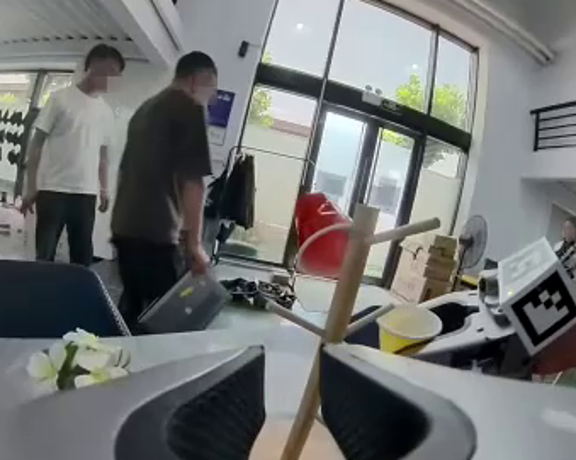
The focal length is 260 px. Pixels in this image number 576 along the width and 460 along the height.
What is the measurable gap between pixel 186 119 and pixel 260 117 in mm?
2622

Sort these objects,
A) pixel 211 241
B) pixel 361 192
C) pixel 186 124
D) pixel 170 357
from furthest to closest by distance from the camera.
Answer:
1. pixel 361 192
2. pixel 211 241
3. pixel 186 124
4. pixel 170 357

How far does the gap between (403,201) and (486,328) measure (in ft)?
12.354

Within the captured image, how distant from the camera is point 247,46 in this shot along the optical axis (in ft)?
8.902

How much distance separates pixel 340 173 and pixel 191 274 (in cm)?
290.7

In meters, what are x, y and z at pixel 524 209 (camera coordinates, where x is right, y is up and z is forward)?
(4.246, 0.336, 3.614)

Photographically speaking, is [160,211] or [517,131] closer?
[160,211]

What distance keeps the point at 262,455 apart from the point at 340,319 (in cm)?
22.7

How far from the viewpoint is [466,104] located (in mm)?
3563

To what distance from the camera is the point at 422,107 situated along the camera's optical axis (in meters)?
3.432

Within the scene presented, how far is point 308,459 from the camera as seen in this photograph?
0.272 m

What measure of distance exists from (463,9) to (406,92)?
6.463 feet

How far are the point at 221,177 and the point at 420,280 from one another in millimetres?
2786

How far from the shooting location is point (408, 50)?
3295 mm

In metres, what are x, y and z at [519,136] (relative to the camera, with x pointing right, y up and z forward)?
(4.081, 1.627, 3.424)

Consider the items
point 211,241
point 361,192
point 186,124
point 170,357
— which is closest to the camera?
point 170,357

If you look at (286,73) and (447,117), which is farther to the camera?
(447,117)

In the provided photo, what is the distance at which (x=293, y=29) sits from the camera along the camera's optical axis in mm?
3029

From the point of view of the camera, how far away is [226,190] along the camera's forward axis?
8.953ft

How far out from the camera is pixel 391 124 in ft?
11.102

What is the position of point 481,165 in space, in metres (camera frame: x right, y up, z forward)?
(3.059, 1.005, 3.392)

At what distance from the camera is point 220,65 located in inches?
108.34

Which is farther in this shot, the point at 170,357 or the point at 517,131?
the point at 517,131
